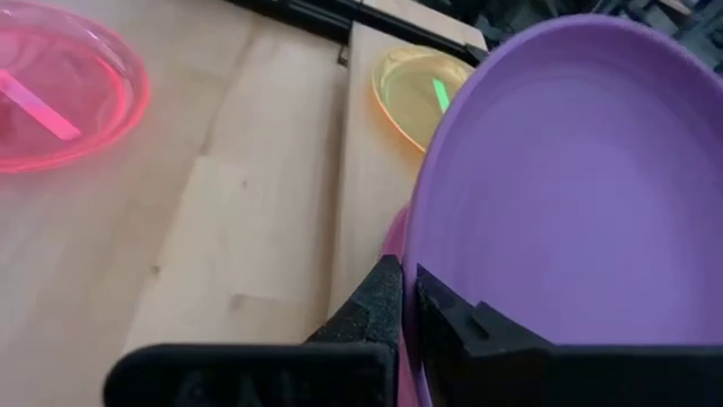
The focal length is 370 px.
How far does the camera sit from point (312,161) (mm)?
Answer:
Estimated at 300mm.
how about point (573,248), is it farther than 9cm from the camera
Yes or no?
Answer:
Yes.
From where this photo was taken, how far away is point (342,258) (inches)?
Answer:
I'd say 8.3in.
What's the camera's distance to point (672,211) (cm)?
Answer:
It's roughly 16.0cm from the lens.
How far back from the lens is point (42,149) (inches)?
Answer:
Depth: 8.9in.
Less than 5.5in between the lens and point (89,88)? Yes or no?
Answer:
No.
